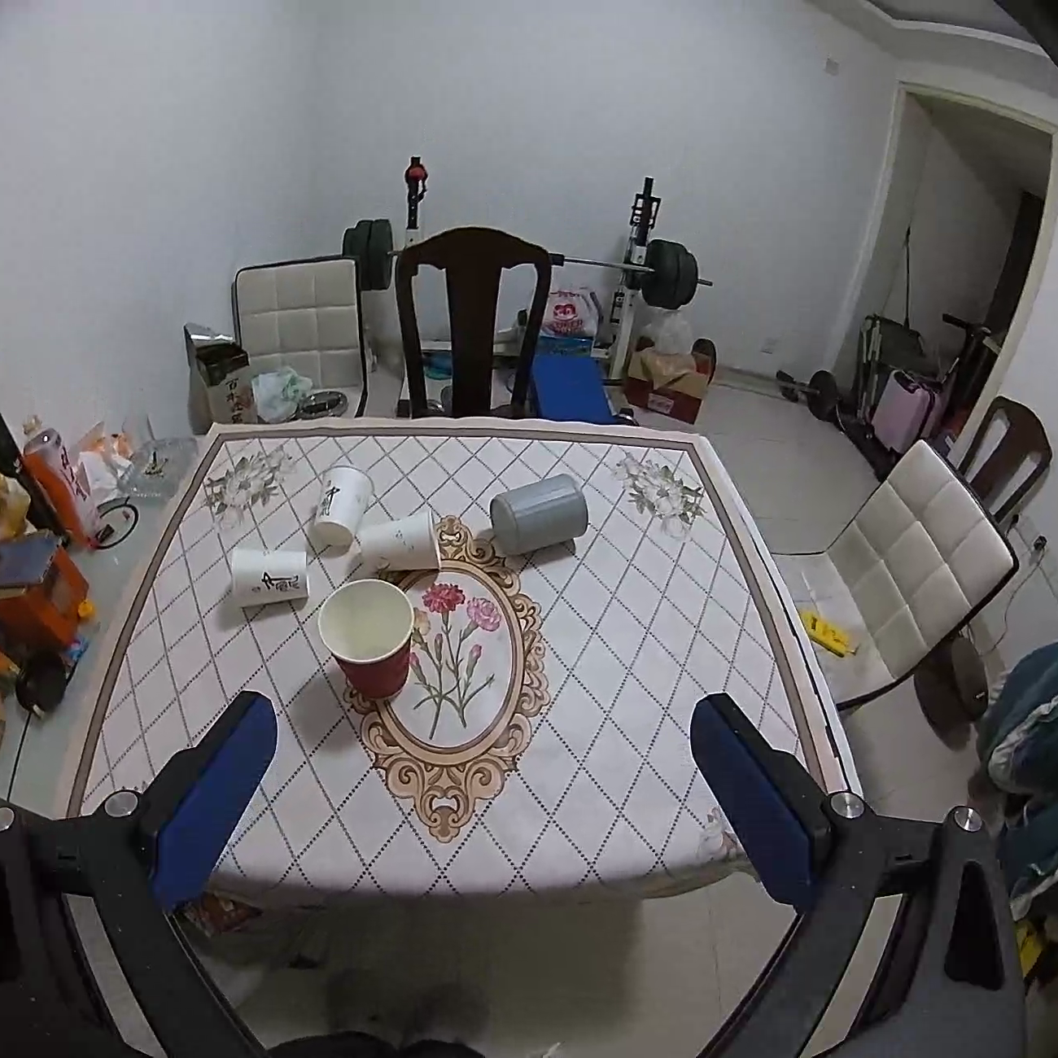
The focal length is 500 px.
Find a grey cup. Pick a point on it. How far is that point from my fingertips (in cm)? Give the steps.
Where the fingertips would meet: pixel (486, 690), depth ≈ 12.9 cm
Grey cup: pixel (539, 513), depth ≈ 60.1 cm
Forward = object depth - fingertip depth = 60.1 - 12.9 = 47.2 cm
Right of the fingertips ≈ 6.9 cm
Down from the fingertips ≈ -8.2 cm
Distance = sqrt(forward^2 + right^2 + down^2) = sqrt(47.2^2 + 6.9^2 + (-8.2)^2) = 48.4 cm
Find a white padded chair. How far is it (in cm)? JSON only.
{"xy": [910, 561], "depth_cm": 82.4}
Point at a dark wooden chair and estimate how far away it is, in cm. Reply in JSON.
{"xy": [473, 316], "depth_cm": 128.0}
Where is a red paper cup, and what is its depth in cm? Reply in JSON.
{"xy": [373, 641], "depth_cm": 44.3}
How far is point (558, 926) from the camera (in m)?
0.88
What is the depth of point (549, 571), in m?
0.63
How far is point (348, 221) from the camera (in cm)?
191.2
